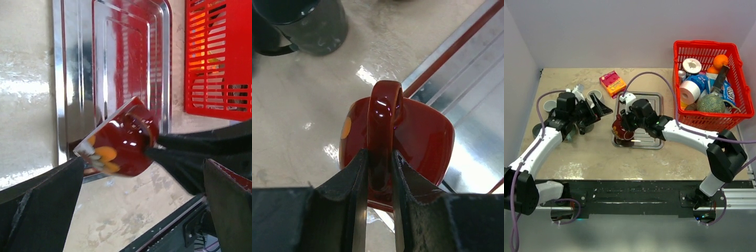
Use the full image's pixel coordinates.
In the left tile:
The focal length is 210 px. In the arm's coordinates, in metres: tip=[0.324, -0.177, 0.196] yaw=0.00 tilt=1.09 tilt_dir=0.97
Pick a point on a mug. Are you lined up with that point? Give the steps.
Mug: at (120, 144)
Going straight down, the gripper lands at: (43, 143)
Offset right in the picture ≈ 0.038 m
Offset up in the picture ≈ 0.004 m
Picture right, in the arm's axes = (cos(yaw), sin(yaw)) = (cos(0.00), sin(0.00)) = (1.000, 0.000)
Picture up, in the arm's axes = (-sin(yaw), cos(yaw)) = (0.000, 1.000)
Move = offset right × picture right + offset up × picture up = 0.038 × (1.000, 0.000) + 0.004 × (0.000, 1.000) = (0.038, 0.004) m
New position = tip + move = (0.324, -0.177) + (0.038, 0.004) = (0.362, -0.173) m
Distance to move = √(0.038² + 0.004²) = 0.038 m
Lined up (within 0.02 m)? 0.038 ≥ 0.02, so no
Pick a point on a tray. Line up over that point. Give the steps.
Tray: at (124, 47)
Going straight down, the gripper lands at: (43, 143)
Offset right in the picture ≈ 0.134 m
Offset up in the picture ≈ 0.162 m
Picture right, in the arm's axes = (cos(yaw), sin(yaw)) = (cos(0.00), sin(0.00)) = (1.000, 0.000)
Picture up, in the arm's axes = (-sin(yaw), cos(yaw)) = (0.000, 1.000)
Move = offset right × picture right + offset up × picture up = 0.134 × (1.000, 0.000) + 0.162 × (0.000, 1.000) = (0.134, 0.162) m
New position = tip + move = (0.324, -0.177) + (0.134, 0.162) = (0.458, -0.015) m
Distance to move = √(0.134² + 0.162²) = 0.210 m
Lined up before moving (within 0.02 m)? 0.210 ≥ 0.02, so no
